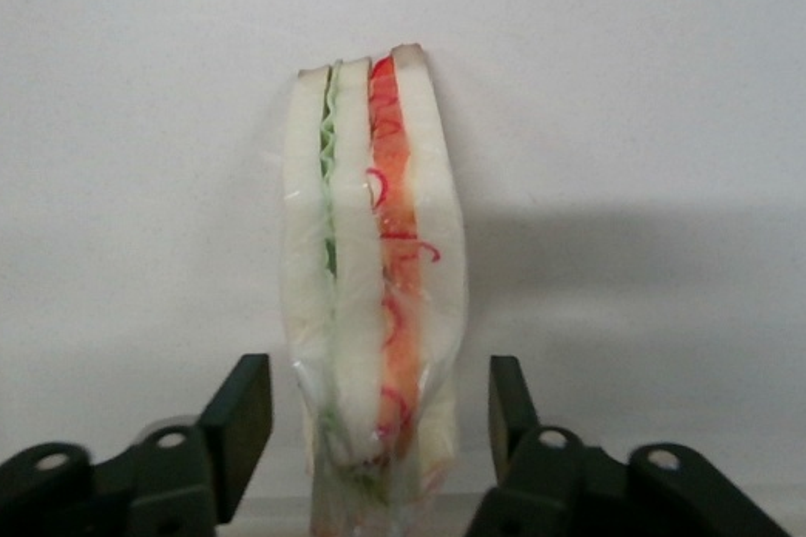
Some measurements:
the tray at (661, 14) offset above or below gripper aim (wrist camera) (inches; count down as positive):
-4.1
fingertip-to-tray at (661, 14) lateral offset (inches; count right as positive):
3.9
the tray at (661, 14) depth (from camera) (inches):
8.6
